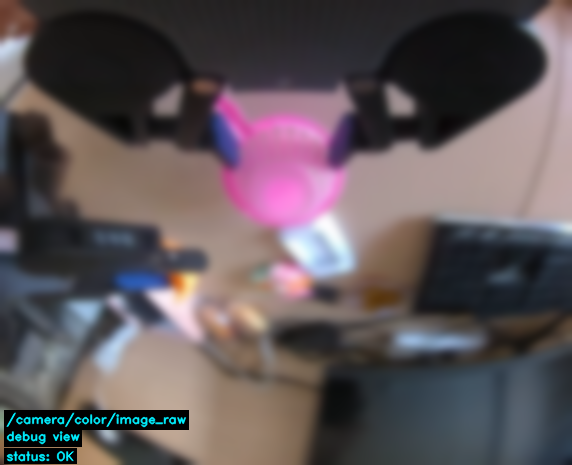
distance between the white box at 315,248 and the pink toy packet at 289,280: 5.0 cm.
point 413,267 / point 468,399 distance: 20.1 cm.
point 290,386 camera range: 42.0 cm.
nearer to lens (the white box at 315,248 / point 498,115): Point 498,115.
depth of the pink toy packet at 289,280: 29.5 cm.
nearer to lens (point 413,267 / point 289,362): Point 413,267.
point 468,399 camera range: 22.8 cm.
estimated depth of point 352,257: 28.6 cm.
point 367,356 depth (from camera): 42.9 cm.
